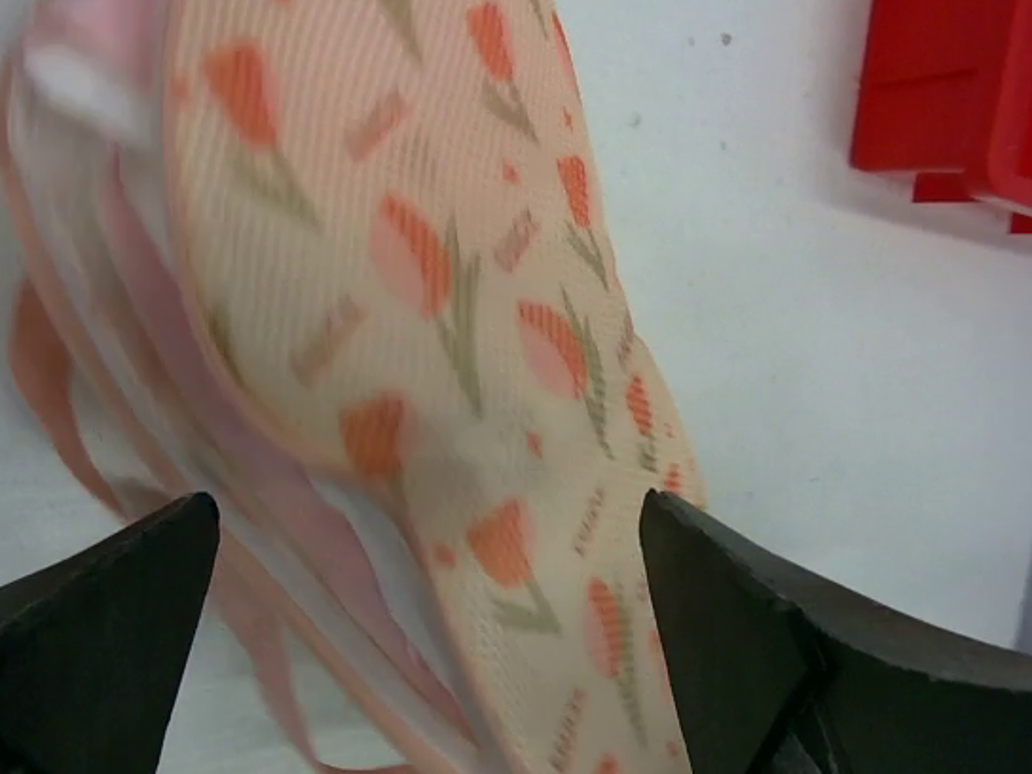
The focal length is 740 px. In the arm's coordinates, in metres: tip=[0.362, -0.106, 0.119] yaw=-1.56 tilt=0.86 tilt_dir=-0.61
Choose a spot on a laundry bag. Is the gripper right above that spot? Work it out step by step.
Laundry bag: at (304, 184)
Going straight down, the gripper lands at: (398, 476)
Offset right in the picture ≈ -0.016 m
Offset up in the picture ≈ 0.062 m
Picture right, in the arm's axes = (cos(yaw), sin(yaw)) = (cos(-1.56), sin(-1.56)) = (0.011, -1.000)
Picture up, in the arm's axes = (-sin(yaw), cos(yaw)) = (1.000, 0.011)
Move = offset right * picture right + offset up * picture up = -0.016 * (0.011, -1.000) + 0.062 * (1.000, 0.011) = (0.062, 0.017) m
Target = tip + move = (0.362, -0.106) + (0.062, 0.017) = (0.424, -0.089) m
Distance to move = sqrt(0.062^2 + 0.017^2) = 0.064 m
Lined up (within 0.02 m)? 0.064 >= 0.02, so no
